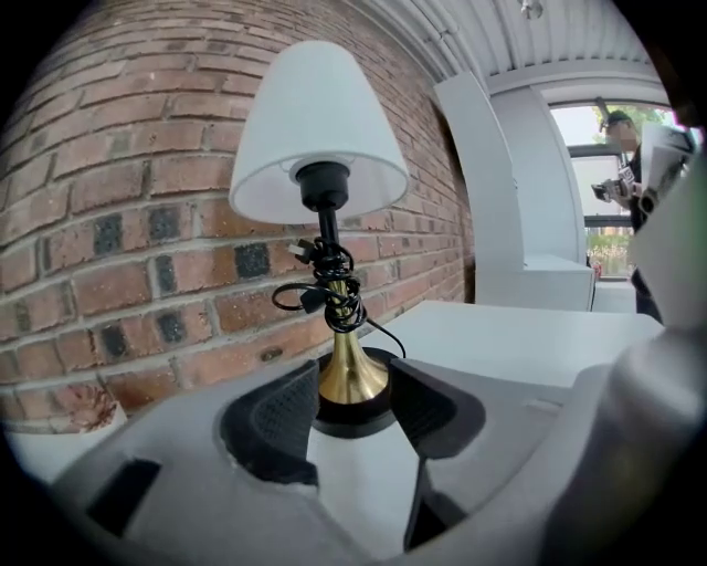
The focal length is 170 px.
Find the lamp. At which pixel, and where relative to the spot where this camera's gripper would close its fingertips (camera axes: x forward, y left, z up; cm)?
(314,132), offset (-3.5, 3.1, 13.8)

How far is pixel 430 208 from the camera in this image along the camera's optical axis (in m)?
0.529

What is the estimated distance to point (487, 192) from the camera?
64.1 centimetres

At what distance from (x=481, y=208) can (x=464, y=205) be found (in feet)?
0.709

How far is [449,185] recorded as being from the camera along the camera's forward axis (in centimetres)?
69.6

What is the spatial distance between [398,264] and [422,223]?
197 mm

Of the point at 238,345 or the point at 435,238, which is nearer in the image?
the point at 238,345

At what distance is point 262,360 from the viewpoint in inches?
7.84

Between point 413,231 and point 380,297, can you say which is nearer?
point 380,297

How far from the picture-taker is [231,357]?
0.173 m

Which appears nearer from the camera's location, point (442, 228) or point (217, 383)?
point (217, 383)

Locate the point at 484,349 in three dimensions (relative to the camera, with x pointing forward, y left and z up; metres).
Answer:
(0.207, -0.197, -0.105)

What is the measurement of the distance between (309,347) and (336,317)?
0.129 metres

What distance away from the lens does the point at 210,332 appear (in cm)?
15.8

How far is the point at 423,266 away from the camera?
49.0cm

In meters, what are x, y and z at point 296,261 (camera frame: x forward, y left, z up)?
(0.231, 0.084, 0.028)

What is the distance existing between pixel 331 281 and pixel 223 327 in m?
0.152

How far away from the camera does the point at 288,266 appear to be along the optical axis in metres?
0.224
